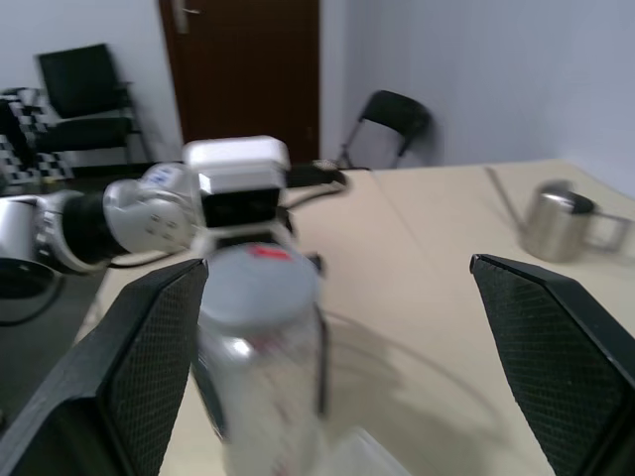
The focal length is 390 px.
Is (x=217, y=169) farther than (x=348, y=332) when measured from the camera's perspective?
No

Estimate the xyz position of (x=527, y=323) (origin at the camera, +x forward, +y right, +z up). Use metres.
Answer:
(0.078, 0.044, -0.018)

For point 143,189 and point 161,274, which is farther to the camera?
point 143,189

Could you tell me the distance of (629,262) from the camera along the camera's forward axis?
0.502 metres

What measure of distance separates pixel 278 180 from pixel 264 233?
4.0 cm

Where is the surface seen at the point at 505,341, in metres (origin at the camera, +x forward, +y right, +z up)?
(0.088, 0.044, -0.024)

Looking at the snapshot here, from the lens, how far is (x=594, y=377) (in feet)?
0.200

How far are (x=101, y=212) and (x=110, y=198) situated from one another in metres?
0.013

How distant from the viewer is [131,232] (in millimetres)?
280

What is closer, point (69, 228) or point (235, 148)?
point (235, 148)

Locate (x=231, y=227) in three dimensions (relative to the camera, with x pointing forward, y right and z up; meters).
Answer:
(0.218, -0.045, 0.005)

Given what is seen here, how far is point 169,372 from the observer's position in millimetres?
75

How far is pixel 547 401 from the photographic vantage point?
0.237 ft

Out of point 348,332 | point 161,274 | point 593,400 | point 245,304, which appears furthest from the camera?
point 348,332

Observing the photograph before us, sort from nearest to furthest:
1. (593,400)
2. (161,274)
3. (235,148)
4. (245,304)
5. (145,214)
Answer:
(593,400) → (161,274) → (245,304) → (235,148) → (145,214)

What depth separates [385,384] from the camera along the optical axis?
34.8 cm

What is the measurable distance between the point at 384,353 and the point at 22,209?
0.330m

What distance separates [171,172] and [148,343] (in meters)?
0.242

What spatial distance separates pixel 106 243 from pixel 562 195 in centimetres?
50.2

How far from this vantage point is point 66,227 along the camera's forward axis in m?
0.285

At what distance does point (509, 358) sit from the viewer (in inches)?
3.37

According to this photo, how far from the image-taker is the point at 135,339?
63mm

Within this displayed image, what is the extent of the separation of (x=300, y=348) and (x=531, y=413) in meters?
0.087
